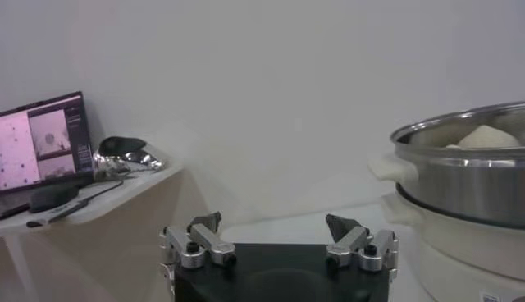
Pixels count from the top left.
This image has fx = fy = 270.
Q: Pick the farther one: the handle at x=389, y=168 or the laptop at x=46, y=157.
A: The laptop.
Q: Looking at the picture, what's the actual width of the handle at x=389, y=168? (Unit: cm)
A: 6.0 cm.
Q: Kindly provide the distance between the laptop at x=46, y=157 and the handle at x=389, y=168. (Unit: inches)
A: 35.8 in.
